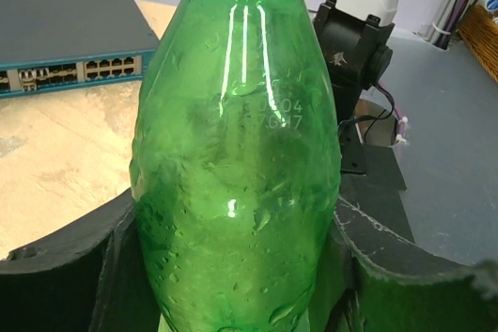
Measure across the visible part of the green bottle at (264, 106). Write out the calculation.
Actual span ~ 4.3 cm
Edges: (140, 106), (333, 106)
Apparent span = 333 - 140 = 193 px
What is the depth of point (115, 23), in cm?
51.4
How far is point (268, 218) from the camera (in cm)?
8.4
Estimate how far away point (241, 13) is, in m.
0.079
